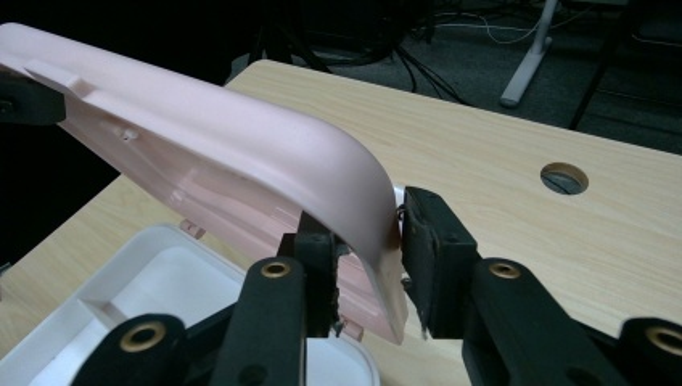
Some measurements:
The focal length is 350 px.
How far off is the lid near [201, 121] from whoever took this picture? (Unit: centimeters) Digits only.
8.7
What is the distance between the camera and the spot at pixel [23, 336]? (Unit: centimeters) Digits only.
37.7
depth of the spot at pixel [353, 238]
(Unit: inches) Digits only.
3.3
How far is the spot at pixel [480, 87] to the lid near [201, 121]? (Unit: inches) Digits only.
62.6
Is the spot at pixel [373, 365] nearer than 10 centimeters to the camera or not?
Nope.
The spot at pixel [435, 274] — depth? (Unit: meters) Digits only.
0.077
